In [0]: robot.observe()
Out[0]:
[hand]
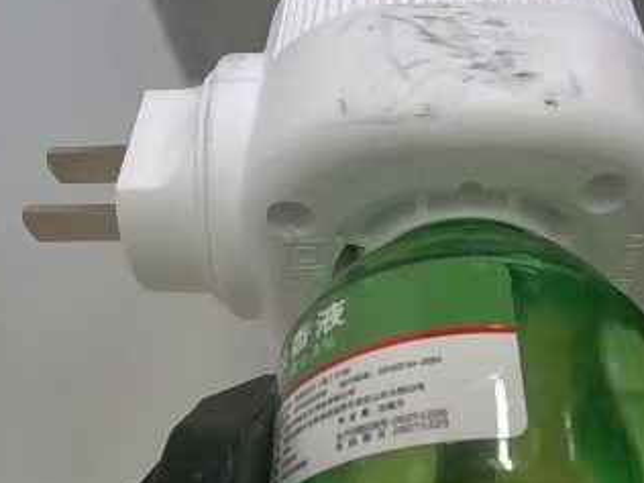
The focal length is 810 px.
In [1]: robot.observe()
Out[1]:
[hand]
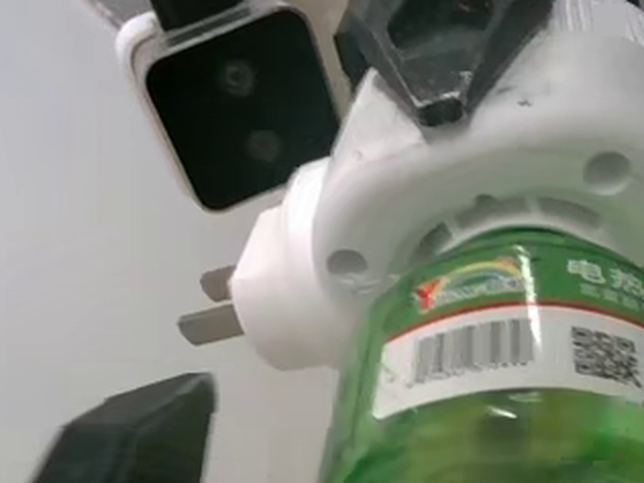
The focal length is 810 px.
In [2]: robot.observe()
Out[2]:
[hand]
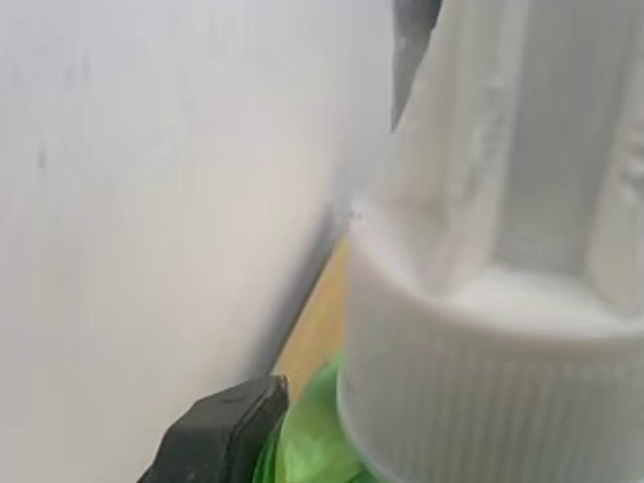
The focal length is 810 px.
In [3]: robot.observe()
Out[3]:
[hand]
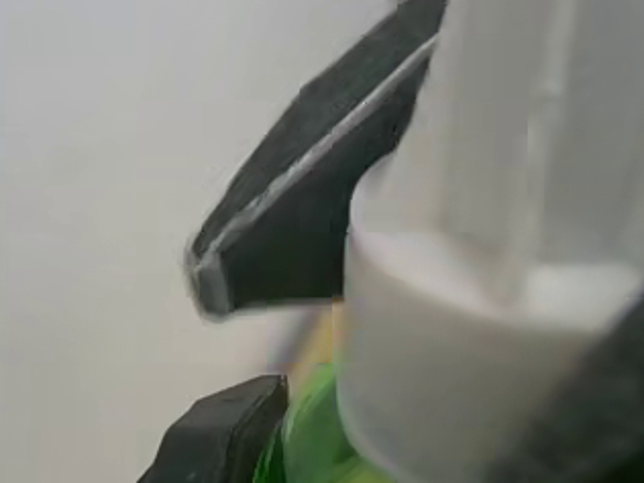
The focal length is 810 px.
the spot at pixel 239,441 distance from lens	2.7 inches
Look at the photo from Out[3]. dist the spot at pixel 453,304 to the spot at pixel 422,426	0.5 inches
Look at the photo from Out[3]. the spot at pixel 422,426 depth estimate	2.5 inches
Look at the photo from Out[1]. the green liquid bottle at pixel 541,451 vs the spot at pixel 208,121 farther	The spot at pixel 208,121
